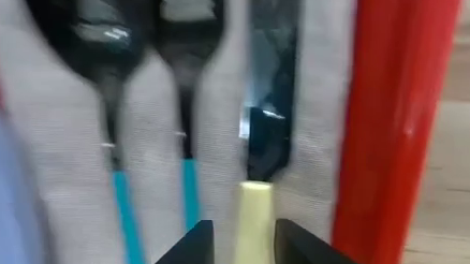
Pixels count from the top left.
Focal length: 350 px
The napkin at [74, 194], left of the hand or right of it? Should be left.
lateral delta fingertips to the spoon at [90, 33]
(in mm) 50 millimeters to the left.
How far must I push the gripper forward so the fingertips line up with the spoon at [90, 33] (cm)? 3.0 centimeters along the approach axis.
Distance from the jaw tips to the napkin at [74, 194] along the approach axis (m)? 0.029 meters in the pointing direction.
